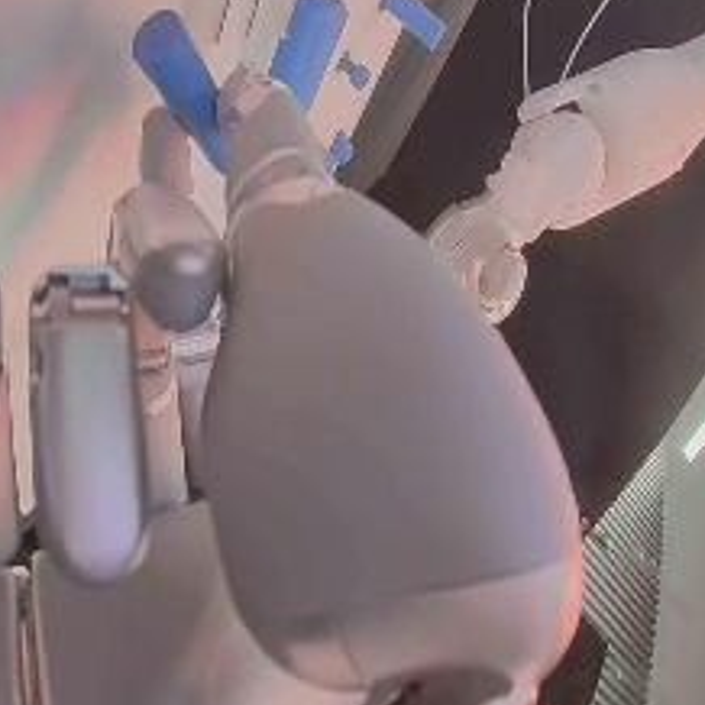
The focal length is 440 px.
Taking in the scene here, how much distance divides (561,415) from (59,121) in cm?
109.1

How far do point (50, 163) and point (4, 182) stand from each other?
1.6cm

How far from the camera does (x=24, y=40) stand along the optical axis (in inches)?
2.91

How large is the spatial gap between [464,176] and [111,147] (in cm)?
71.2

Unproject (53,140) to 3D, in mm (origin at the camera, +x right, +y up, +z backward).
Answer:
(-89, 49, -103)

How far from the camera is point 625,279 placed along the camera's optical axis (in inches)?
33.80

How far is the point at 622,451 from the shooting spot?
39.46 inches

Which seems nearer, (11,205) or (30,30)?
(30,30)

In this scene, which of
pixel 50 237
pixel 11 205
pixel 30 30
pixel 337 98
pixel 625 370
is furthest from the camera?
pixel 625 370

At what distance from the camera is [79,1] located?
0.081m

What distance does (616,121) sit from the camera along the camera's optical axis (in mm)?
369

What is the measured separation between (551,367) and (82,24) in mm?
1030

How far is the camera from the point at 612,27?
0.564 meters

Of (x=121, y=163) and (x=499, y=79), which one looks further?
(x=499, y=79)

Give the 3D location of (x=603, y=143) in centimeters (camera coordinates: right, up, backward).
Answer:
(24.9, 14.5, -37.4)

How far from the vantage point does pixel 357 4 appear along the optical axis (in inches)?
8.87

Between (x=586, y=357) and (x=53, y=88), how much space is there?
3.425ft

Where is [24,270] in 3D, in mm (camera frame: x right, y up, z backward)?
(-117, 19, -126)

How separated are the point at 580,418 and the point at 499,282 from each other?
0.742 meters

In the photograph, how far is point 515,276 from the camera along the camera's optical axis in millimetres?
396

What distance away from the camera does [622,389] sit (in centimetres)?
94.1

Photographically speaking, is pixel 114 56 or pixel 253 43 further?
pixel 253 43

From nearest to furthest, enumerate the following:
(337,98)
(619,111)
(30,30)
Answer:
(30,30)
(337,98)
(619,111)
